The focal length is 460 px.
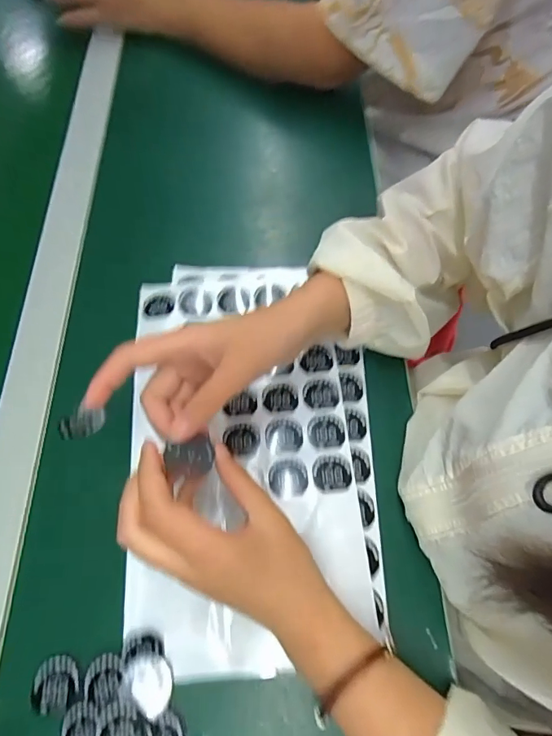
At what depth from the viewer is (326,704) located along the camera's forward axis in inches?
9.79

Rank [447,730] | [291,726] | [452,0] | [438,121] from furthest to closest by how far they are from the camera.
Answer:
1. [438,121]
2. [452,0]
3. [291,726]
4. [447,730]

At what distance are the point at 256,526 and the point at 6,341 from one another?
1668mm

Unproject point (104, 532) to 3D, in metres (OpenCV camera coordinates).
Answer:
(-0.163, 0.156, 0.434)

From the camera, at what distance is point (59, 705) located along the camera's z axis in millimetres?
288

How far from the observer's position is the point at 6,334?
5.264ft

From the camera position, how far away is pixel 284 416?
1.213 feet

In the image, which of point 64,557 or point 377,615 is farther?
point 64,557

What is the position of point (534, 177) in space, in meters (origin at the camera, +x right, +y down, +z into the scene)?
(0.147, -0.108, 0.260)

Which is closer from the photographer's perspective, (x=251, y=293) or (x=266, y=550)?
(x=266, y=550)

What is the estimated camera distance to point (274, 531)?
26.5 cm

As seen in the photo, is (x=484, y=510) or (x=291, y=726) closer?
(x=484, y=510)

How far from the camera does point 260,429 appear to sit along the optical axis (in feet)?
1.202

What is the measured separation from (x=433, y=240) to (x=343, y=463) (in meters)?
0.189

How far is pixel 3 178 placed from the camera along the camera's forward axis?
1206 mm

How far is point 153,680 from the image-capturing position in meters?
0.289

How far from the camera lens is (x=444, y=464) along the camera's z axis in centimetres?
29.9

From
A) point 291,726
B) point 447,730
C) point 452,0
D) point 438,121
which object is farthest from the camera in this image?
point 438,121

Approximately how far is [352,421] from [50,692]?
274 millimetres

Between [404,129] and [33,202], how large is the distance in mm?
1129

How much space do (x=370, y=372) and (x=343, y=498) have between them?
10.2cm

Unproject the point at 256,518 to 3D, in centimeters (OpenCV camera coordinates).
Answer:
(-1.1, 8.8, 26.7)

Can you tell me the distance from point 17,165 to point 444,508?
52.87 inches
